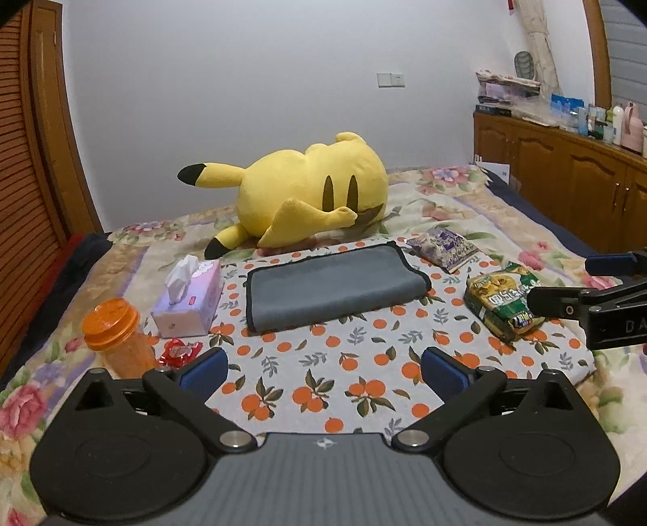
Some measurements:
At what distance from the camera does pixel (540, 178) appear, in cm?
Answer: I'd estimate 123.8cm.
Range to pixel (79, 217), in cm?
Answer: 134.3cm or so.
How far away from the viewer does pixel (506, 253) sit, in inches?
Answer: Approximately 23.8in.
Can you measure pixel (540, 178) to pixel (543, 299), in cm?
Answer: About 157.2cm apart.
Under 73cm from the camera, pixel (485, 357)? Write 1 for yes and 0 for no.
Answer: 1
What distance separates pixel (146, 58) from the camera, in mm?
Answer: It's 1135mm away.
